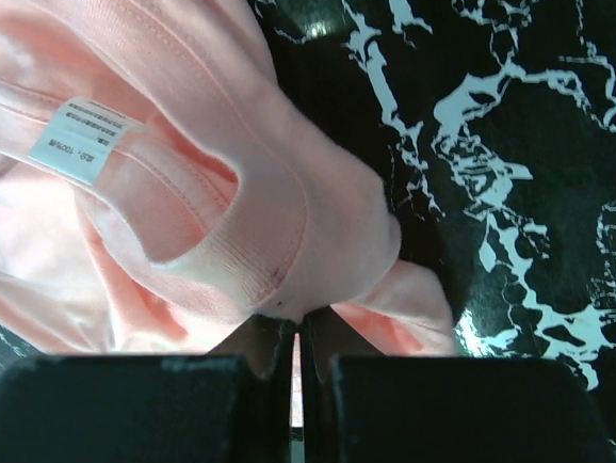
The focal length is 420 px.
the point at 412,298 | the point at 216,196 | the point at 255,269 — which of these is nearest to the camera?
the point at 255,269

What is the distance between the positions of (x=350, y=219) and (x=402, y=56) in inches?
2.23

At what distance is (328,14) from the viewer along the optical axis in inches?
5.37

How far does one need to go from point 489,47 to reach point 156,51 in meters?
0.103

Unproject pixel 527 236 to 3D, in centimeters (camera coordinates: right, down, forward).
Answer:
(8.5, 0.2, 16.2)

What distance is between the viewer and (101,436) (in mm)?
30

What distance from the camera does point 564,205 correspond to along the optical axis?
149mm

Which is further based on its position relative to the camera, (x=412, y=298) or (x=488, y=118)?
(x=412, y=298)

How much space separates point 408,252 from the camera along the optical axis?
189 mm

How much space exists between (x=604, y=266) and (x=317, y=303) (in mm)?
120

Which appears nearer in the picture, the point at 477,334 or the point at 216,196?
the point at 216,196

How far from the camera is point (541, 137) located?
13.7 centimetres

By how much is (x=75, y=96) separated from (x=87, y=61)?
1.4cm

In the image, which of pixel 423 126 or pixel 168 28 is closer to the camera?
pixel 168 28

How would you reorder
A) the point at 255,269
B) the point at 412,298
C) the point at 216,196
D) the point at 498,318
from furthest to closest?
the point at 498,318
the point at 412,298
the point at 216,196
the point at 255,269

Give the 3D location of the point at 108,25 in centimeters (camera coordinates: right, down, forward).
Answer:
(-6.3, -6.5, 13.0)

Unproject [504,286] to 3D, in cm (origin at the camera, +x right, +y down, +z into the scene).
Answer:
(8.5, 2.4, 18.2)

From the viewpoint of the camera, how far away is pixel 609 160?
0.134 metres

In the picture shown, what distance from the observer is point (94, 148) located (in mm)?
140

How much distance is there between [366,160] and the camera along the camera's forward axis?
0.547 ft

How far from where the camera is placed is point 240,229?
115 mm

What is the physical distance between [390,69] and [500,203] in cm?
6.5
